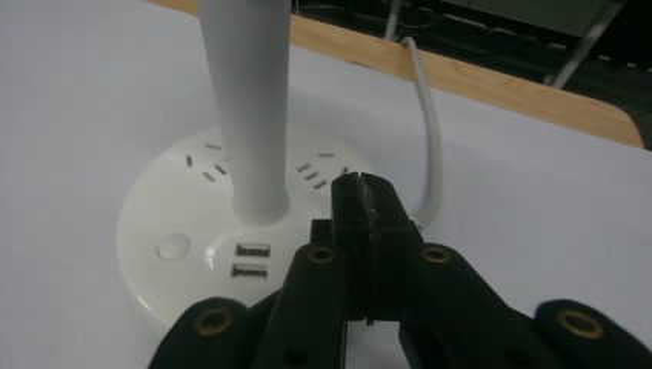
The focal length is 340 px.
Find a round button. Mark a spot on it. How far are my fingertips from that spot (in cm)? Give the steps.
Where the fingertips would meet: pixel (351, 203), depth ≈ 11.2 cm
Round button: pixel (171, 248), depth ≈ 12.8 cm
Forward = object depth - fingertip depth = 12.8 - 11.2 = 1.6 cm
Right of the fingertips ≈ -6.8 cm
Down from the fingertips ≈ 1.8 cm
Total distance = sqrt(forward^2 + right^2 + down^2) = sqrt(1.6^2 + (-6.8)^2 + 1.8^2) = 7.2 cm
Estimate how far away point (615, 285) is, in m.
0.174
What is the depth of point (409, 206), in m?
0.192
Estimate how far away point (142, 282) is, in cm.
11.9
